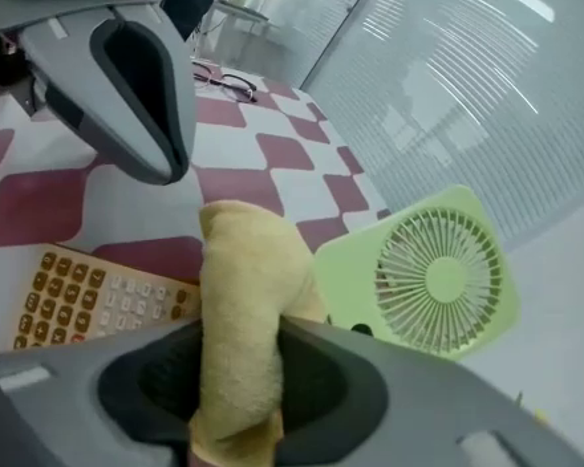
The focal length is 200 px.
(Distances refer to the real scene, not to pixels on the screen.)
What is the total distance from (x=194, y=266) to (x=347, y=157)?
31.9 cm

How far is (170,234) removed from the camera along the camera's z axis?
0.127m

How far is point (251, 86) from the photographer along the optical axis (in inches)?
10.92

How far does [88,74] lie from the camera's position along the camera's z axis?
1.56 inches

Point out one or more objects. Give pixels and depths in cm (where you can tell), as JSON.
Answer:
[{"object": "folded yellow cloth", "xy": [243, 304], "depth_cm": 9.4}, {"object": "green fan", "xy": [442, 276]}, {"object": "orange-keyed calculator", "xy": [104, 300], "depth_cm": 7.9}]

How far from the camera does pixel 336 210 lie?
253 millimetres

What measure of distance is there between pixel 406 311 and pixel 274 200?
0.499 ft

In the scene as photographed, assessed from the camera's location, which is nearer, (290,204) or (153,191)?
(153,191)

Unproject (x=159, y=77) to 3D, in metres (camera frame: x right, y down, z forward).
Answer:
(-0.068, -0.086, 0.075)

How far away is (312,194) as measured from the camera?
0.241 meters

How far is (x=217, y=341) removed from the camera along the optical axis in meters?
0.083

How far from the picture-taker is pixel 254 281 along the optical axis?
100mm

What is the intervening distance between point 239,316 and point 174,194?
11.2 cm

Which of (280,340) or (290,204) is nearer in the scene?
(280,340)

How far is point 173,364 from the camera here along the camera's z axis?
62 mm

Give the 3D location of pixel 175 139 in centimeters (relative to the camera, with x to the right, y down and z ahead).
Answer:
(-6.0, -5.0, 8.6)

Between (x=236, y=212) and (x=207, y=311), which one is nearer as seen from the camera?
(x=207, y=311)

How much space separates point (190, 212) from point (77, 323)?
0.109 metres
